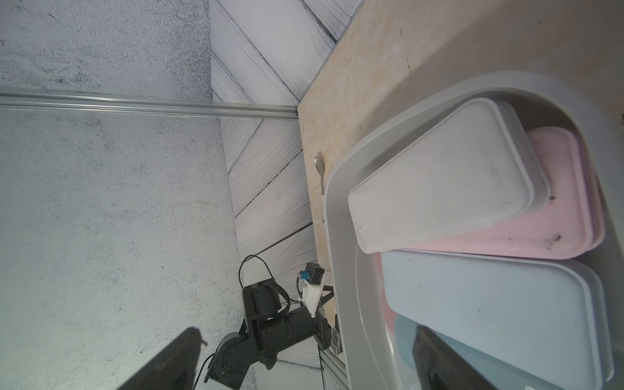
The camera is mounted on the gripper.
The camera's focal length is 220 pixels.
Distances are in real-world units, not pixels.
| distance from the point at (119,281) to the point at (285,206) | 0.46 m |
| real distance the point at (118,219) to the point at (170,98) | 0.32 m |
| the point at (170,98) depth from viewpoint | 0.59 m |
